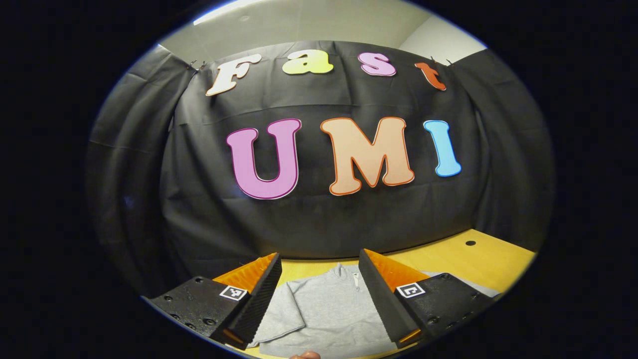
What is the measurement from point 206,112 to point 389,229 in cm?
102.3

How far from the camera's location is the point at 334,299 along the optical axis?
1.091 feet

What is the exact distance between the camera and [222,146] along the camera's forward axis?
56.9cm

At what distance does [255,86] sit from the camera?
0.57 m

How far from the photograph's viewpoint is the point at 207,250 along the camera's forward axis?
0.54 meters

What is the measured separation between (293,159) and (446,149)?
668mm

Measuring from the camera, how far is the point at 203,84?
56.0 cm

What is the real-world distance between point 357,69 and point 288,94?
37.3cm

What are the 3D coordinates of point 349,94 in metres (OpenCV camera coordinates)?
(0.131, -0.421, 0.570)

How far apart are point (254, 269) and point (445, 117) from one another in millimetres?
911

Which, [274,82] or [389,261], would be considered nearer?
[389,261]

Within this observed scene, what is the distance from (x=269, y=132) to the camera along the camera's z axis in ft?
1.78

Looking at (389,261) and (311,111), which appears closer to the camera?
(389,261)

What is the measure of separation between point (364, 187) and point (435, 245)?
46.0 cm

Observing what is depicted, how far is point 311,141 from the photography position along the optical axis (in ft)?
1.85

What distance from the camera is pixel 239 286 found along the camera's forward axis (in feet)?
0.23

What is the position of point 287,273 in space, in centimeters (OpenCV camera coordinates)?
(-11.8, 39.2, 50.4)

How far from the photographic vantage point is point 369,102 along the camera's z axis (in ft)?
1.86

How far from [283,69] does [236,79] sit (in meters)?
0.25

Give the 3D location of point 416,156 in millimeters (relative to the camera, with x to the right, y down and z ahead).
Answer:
(404, -121, 563)

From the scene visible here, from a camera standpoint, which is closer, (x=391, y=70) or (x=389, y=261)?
(x=389, y=261)
